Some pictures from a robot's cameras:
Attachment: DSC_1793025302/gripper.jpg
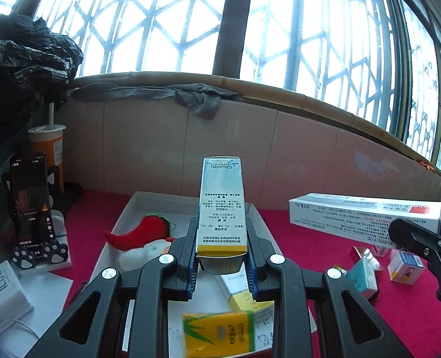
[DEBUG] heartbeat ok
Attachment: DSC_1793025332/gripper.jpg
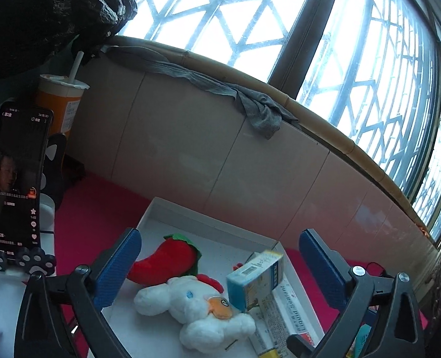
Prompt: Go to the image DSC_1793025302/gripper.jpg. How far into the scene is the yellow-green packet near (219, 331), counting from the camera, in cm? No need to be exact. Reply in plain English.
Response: I'd say 14 centimetres.

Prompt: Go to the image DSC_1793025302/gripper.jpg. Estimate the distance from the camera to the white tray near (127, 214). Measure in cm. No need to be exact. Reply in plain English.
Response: 31 centimetres from the camera.

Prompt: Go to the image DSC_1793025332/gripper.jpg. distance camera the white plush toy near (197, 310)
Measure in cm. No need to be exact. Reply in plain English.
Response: Roughly 13 centimetres from the viewpoint.

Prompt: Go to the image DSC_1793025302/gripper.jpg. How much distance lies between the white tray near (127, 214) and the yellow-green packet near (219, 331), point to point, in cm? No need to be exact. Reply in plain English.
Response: Looks like 26 centimetres.

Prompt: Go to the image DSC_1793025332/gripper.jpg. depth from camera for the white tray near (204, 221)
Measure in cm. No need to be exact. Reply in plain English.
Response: Roughly 32 centimetres.

